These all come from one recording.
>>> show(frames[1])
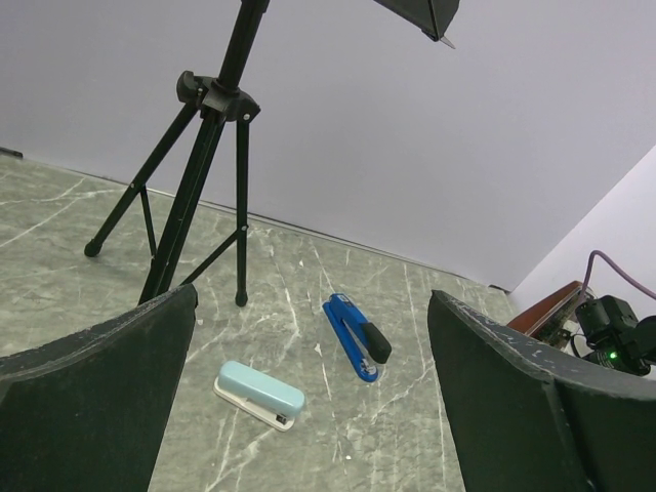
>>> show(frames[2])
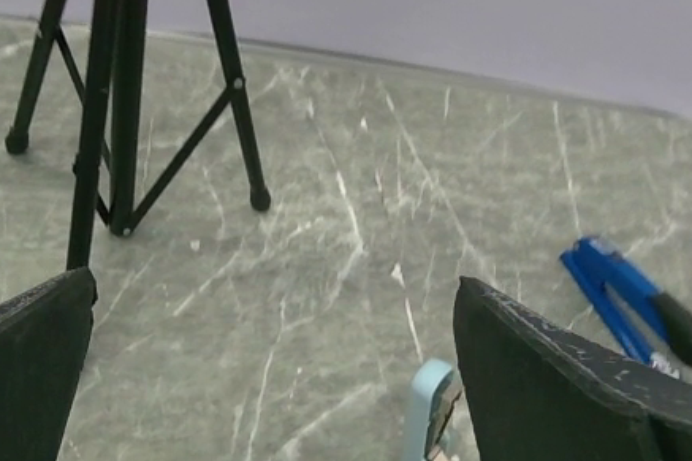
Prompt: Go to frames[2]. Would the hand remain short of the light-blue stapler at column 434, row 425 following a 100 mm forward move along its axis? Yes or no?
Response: No

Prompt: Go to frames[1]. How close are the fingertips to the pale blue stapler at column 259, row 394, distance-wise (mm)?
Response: The separation between the fingertips and the pale blue stapler at column 259, row 394 measures 343 mm.

